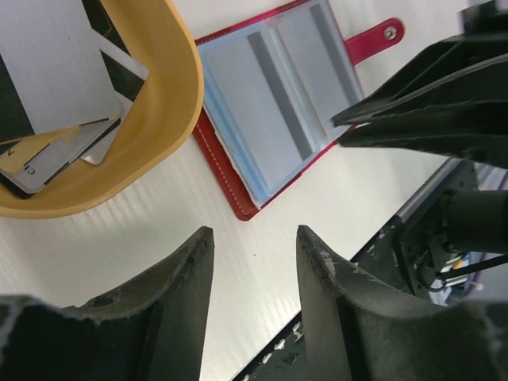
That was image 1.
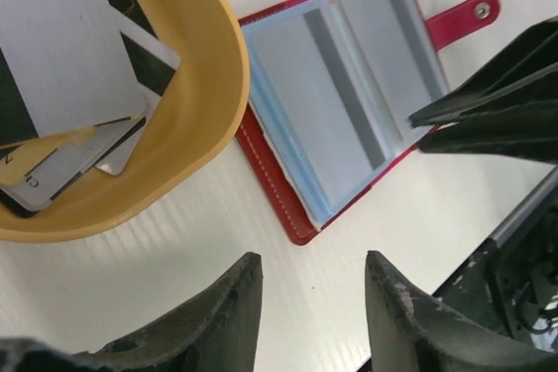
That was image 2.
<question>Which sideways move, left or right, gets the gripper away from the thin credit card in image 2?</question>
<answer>Right</answer>
